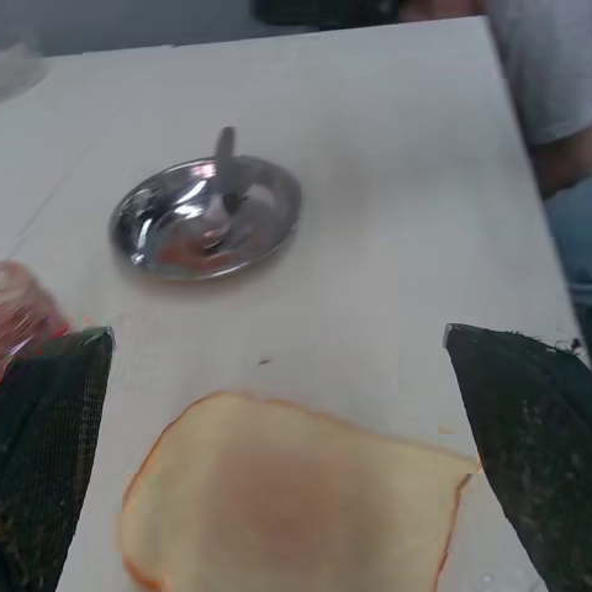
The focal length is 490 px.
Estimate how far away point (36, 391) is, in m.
0.068
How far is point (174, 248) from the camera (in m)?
0.365
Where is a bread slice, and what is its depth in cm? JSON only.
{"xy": [255, 496], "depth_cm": 22.8}
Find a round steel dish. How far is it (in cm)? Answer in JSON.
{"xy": [181, 228], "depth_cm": 37.9}
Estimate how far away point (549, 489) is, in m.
0.069
